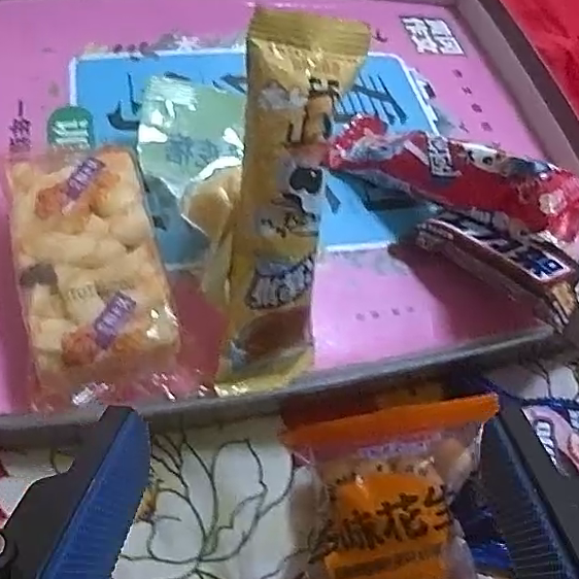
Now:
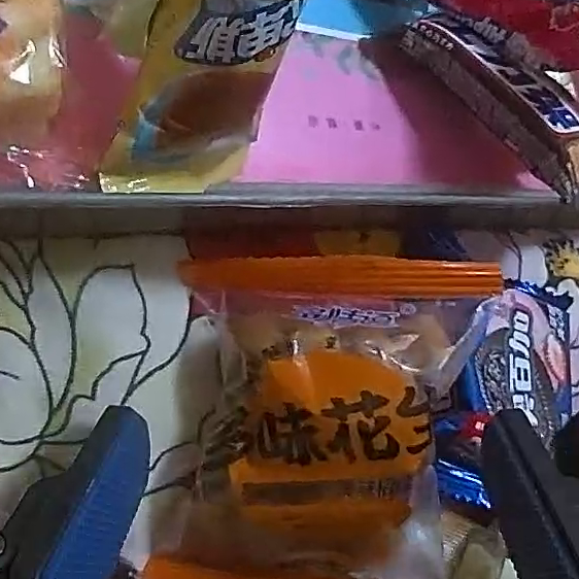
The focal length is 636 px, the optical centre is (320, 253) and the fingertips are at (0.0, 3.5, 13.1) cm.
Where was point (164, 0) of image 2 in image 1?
[232, 268]
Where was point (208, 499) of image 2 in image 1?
out of view
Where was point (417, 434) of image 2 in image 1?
[439, 516]
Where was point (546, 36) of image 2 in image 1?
[518, 209]
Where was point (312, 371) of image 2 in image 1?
[368, 488]
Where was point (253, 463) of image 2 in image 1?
[340, 553]
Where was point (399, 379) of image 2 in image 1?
[424, 483]
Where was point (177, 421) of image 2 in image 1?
[291, 538]
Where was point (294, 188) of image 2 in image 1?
[349, 369]
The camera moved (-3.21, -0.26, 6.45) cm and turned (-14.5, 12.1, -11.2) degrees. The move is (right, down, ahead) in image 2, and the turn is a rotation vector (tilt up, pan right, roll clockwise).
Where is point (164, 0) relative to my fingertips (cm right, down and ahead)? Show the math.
Match in image 1: (232, 268)
Lens distortion: too large to triangulate
Estimated depth ~ 11.2 cm
Right of the camera ~ -3.0 cm
Down from the camera ~ -4.8 cm
From the fingertips = (right, down, depth) - fingertips = (-3.0, -4.8, 11.2) - (0.0, 3.5, 13.1) = (-3.0, -8.3, -1.9) cm
Would the fingertips close on that exact spot? no
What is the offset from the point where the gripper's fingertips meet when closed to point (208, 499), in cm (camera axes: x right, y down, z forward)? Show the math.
Match in image 1: out of view, so can't triangulate
Estimated depth ~ 12.3 cm
Right of the camera ~ -2.3 cm
Down from the camera ~ 5.1 cm
From the fingertips = (right, down, depth) - fingertips = (-2.3, 5.1, 12.3) - (0.0, 3.5, 13.1) = (-2.3, 1.6, -0.8) cm
Would the fingertips close on that exact spot? maybe
